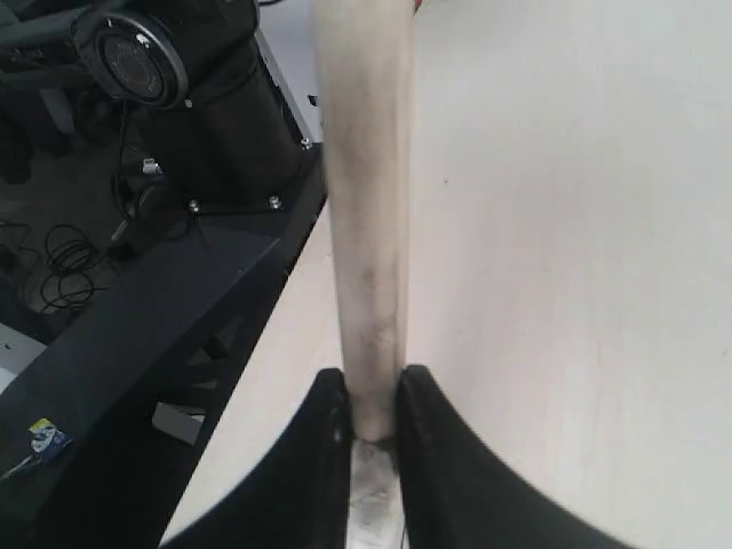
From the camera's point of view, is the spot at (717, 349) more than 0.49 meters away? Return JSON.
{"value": false}
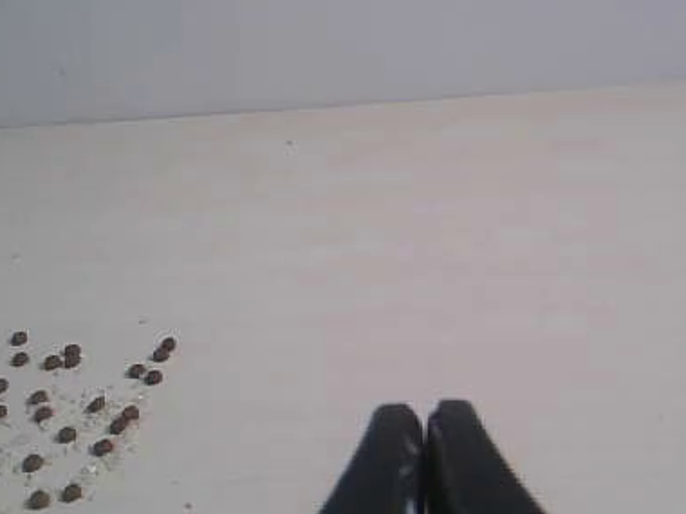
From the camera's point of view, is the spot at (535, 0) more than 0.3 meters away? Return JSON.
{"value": true}
